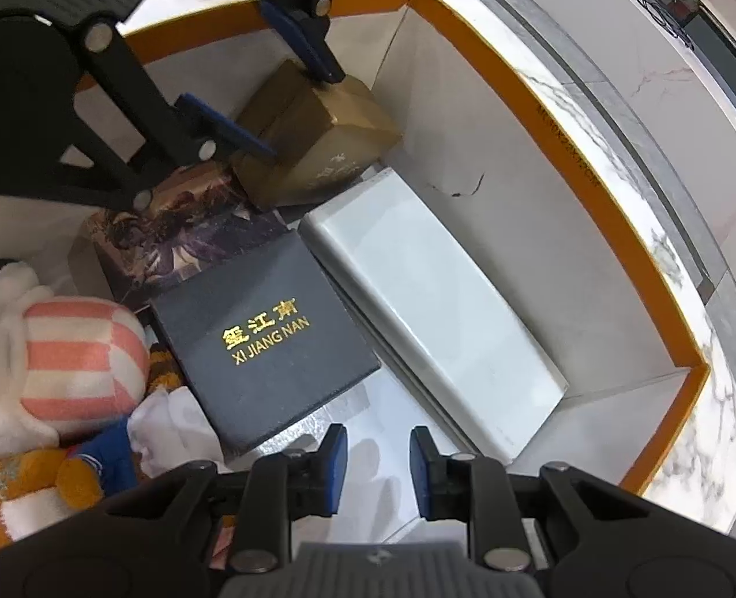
what is distance of point (417, 233) to the camera
Around 8.7 inches.

Estimate the distance from the camera to point (50, 151).
Around 3.5 inches.

what is distance of point (677, 154) to the camera
Around 42.4 inches.

Please tell me whether point (92, 386) or point (608, 388) is farther from the camera.
Point (608, 388).

